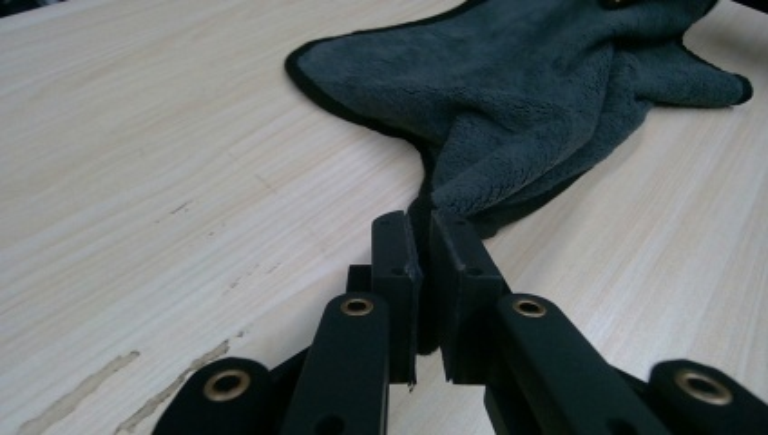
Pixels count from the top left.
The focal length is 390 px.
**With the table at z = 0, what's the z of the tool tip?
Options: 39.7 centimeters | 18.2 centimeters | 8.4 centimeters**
8.4 centimeters

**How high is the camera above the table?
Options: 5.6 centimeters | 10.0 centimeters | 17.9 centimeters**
17.9 centimeters

